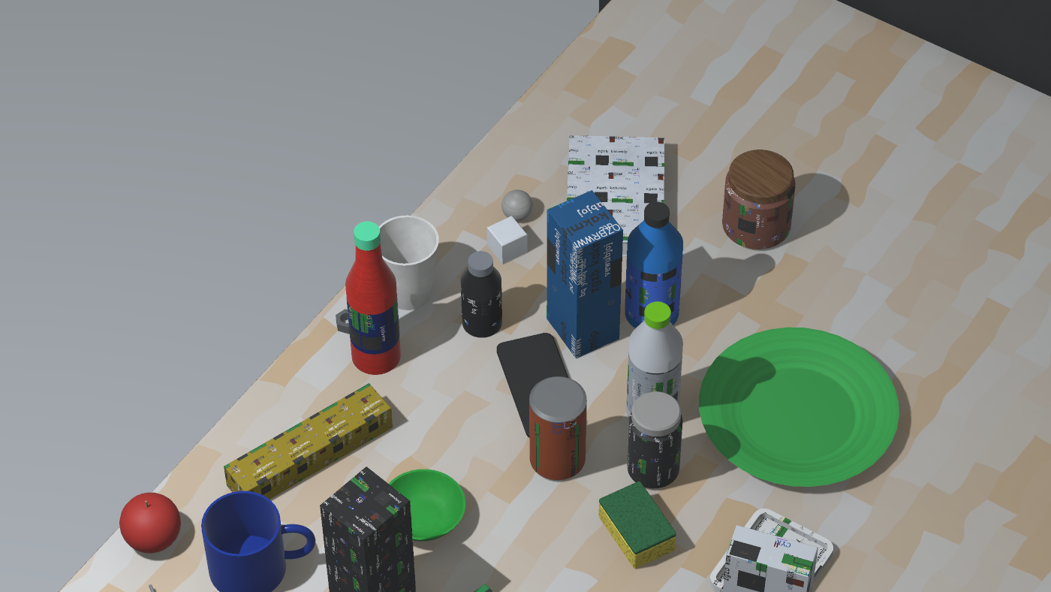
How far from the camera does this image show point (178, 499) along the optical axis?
315.6 centimetres

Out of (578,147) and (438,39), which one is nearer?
(578,147)

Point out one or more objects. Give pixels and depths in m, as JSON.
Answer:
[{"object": "cup", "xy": [410, 258], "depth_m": 3.346}, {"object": "jar", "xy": [758, 199], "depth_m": 3.321}]

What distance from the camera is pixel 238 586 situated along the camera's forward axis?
304.5 cm

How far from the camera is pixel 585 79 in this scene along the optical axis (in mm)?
3586

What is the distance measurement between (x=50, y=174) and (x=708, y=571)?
189.2 centimetres

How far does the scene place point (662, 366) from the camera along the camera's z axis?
10.245 ft

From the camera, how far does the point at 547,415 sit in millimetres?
3079

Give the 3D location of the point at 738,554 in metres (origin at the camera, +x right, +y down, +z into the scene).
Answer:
(0.228, 0.277, 2.887)

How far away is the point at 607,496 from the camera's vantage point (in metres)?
3.112

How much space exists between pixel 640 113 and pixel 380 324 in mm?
547

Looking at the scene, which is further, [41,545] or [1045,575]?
[41,545]

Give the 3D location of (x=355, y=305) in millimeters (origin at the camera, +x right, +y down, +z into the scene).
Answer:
(-200, 11, 3178)

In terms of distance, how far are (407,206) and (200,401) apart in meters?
0.519

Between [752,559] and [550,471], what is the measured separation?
352 mm

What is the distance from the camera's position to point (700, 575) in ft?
10.119

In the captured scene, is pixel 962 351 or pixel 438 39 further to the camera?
pixel 438 39

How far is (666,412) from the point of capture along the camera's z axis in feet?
10.125
